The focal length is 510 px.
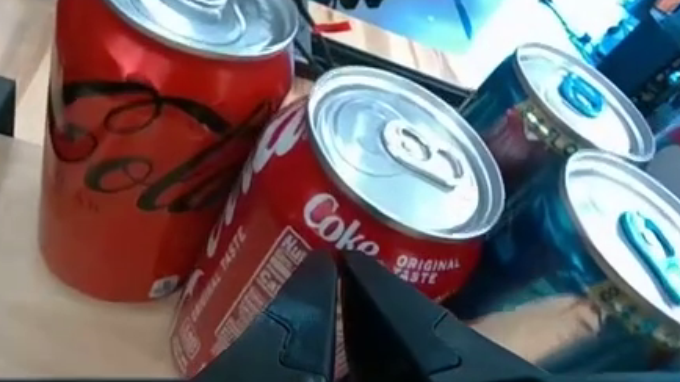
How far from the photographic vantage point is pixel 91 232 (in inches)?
6.03

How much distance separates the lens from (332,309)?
78 millimetres

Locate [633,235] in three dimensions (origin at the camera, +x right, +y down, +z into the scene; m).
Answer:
(0.068, 0.010, 0.123)

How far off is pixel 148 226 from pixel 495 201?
3.94 inches

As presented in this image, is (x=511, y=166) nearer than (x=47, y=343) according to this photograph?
Yes

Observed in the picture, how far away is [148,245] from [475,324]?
3.97 inches

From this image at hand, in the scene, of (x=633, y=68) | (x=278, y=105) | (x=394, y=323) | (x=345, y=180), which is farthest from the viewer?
(x=633, y=68)

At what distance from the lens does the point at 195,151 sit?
12.9 cm

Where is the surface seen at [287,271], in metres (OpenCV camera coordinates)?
(-0.014, 0.021, 0.131)

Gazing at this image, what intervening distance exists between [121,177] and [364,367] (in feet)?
0.28

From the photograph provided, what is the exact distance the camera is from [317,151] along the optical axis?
12.0cm

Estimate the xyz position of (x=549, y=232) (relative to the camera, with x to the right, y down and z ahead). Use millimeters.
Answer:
(48, 10, 121)

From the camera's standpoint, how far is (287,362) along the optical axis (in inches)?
2.39

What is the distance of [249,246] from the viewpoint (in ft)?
0.44

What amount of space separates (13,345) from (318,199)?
0.13m

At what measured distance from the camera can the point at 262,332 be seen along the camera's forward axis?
68 millimetres

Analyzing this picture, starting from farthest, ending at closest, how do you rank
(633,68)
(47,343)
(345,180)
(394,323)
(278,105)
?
(633,68)
(47,343)
(278,105)
(345,180)
(394,323)

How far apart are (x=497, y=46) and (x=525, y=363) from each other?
309.6cm

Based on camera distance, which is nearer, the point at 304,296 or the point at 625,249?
the point at 304,296

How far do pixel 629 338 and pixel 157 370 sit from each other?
15.1 cm

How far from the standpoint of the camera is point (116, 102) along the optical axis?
11.6 cm

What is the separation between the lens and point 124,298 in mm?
183

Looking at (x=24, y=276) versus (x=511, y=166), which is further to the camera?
(x=24, y=276)
